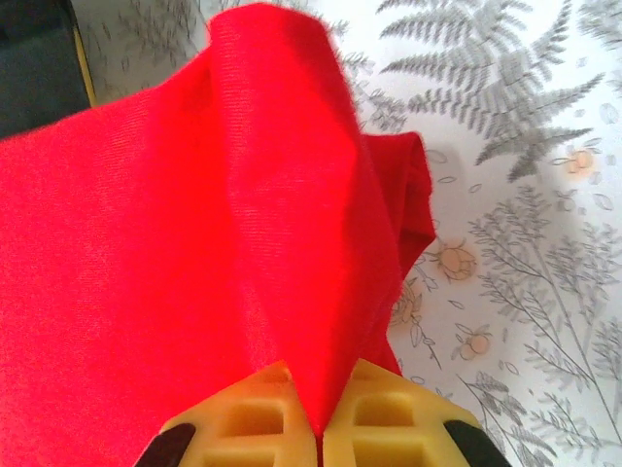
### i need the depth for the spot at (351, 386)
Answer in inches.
About 2.9 inches.

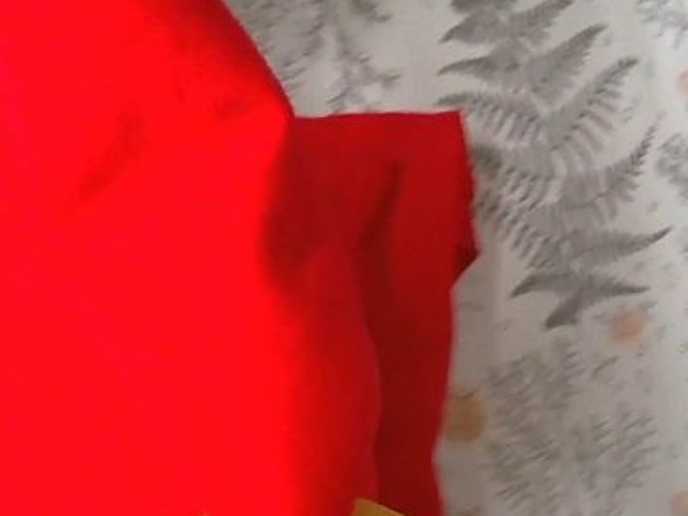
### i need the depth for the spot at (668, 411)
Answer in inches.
About 12.4 inches.

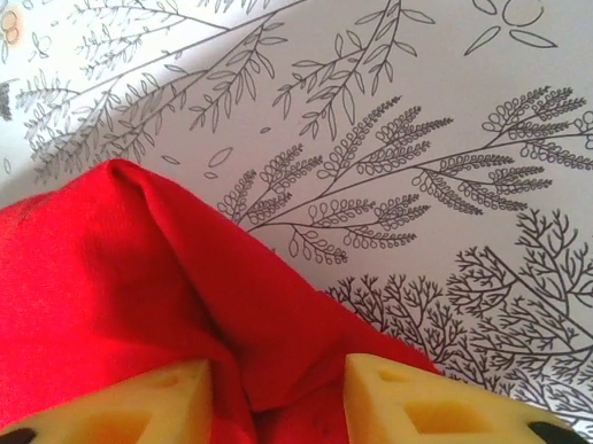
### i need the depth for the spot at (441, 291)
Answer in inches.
About 4.4 inches.

